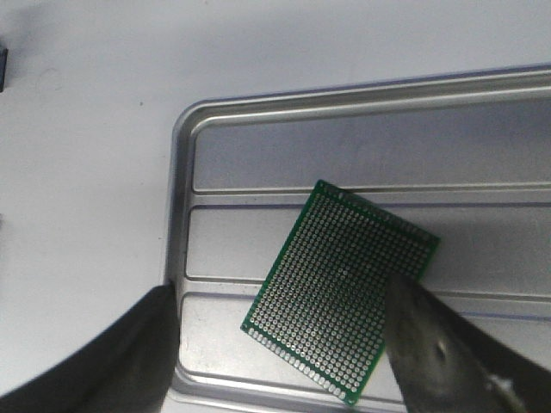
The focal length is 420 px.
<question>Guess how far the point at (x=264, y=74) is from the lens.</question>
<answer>~227 millimetres</answer>
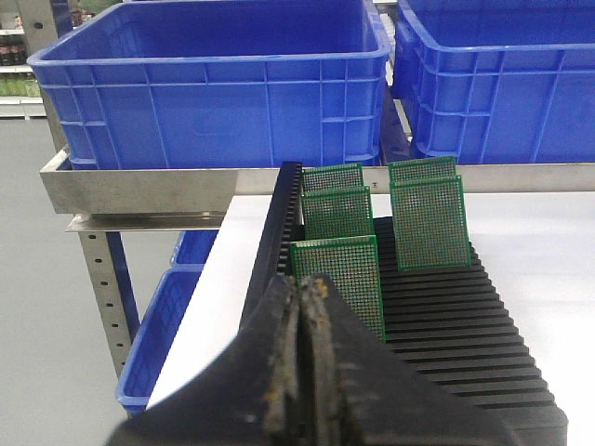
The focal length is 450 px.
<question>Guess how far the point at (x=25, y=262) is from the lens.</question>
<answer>~1872 millimetres</answer>
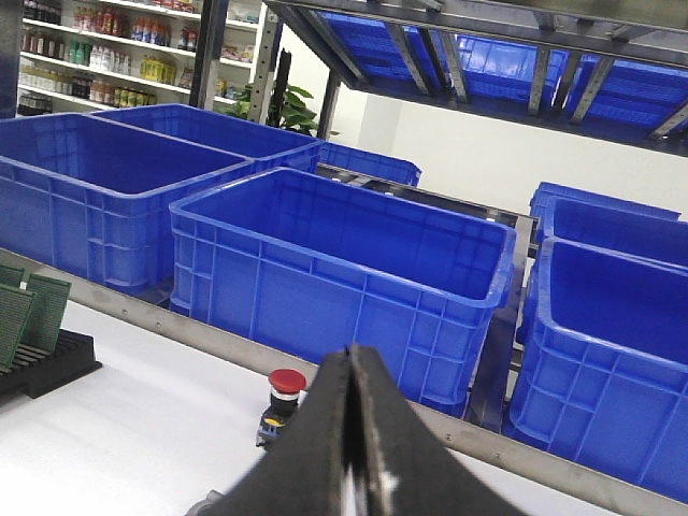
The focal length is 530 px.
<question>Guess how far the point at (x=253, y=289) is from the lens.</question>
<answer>~669 millimetres</answer>
